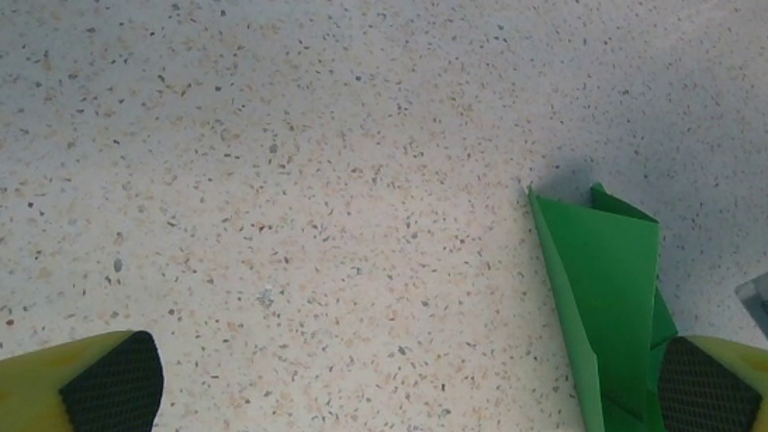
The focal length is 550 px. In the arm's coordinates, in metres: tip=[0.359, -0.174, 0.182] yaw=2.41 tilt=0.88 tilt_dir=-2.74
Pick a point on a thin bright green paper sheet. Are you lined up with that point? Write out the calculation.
Thin bright green paper sheet: at (599, 249)
Where the gripper would land if lowered vertically: (232, 343)
Gap right in the picture ≈ 0.180 m
Gap up in the picture ≈ 0.048 m
Picture right, in the arm's axes = (cos(yaw), sin(yaw)) = (cos(2.41), sin(2.41)) = (-0.744, 0.668)
Picture up, in the arm's axes = (-sin(yaw), cos(yaw)) = (-0.668, -0.744)
Move = gap right × picture right + gap up × picture up = 0.180 × (-0.744, 0.668) + 0.048 × (-0.668, -0.744) = (-0.166, 0.085) m
Target = tip + move = (0.359, -0.174) + (-0.166, 0.085) = (0.193, -0.089) m
Distance to move = √((-0.166)² + 0.085²) = 0.186 m
Lined up (within 0.02 m)? 0.186 ≥ 0.02, so no
